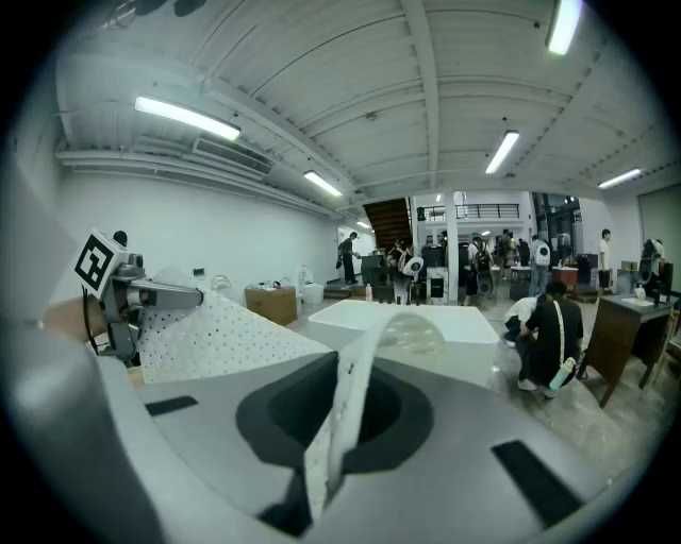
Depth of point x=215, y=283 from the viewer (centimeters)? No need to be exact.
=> It's 205 cm away.
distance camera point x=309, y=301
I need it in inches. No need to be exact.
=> I'd estimate 150 in.
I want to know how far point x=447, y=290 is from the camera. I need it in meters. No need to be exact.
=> Approximately 2.92 m.
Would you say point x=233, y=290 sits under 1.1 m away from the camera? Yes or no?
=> No.
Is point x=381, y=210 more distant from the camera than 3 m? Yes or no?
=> Yes.
